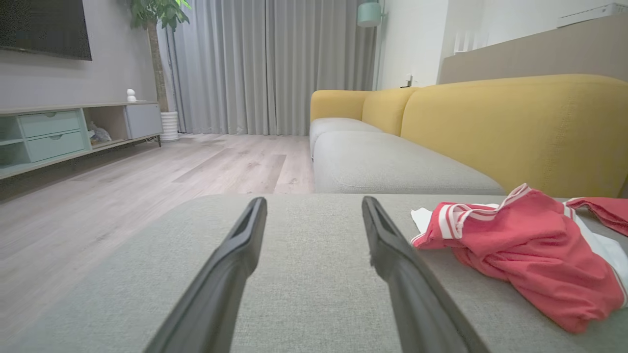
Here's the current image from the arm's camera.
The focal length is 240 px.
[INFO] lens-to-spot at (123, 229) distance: 1.08 metres
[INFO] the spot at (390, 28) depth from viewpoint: 2.85 metres
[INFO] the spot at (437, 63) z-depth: 1.80 metres
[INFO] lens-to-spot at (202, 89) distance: 3.55 metres
